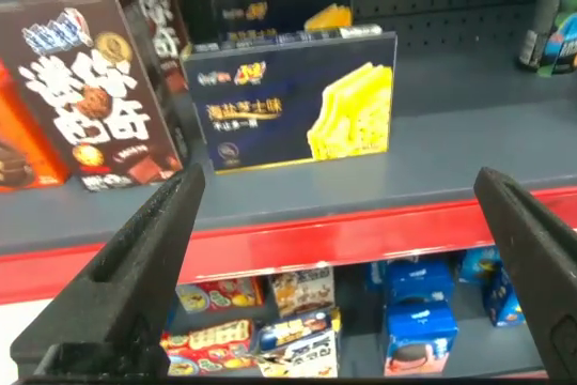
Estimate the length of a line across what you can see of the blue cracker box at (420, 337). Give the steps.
Physical size ≈ 9.6 cm
Opposite edges: (385, 339), (454, 337)
Apparent size = √((454 - 385)² + (339 - 337)²) = 69 px
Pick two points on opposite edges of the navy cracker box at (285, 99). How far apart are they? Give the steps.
Physical size ≈ 15.4 cm
Opposite edges: (196, 110), (393, 86)
Apparent size = √((393 - 196)² + (110 - 86)²) = 198 px
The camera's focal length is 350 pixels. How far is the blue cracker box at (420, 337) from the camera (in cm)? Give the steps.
Depth = focal length × physical size / apparent size = 350 × 9.6 / 69 = 48.7 cm
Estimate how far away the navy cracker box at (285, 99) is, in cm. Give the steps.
Depth = focal length × physical size / apparent size = 350 × 15.4 / 198 = 27.2 cm
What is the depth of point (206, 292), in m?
0.599
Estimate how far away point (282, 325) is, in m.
0.468
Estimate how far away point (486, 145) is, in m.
0.316
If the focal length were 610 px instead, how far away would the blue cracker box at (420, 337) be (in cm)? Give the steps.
Depth = focal length × physical size / apparent size = 610 × 9.6 / 69 = 84.9 cm
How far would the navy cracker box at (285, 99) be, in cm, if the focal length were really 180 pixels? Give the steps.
Depth = focal length × physical size / apparent size = 180 × 15.4 / 198 = 14.0 cm
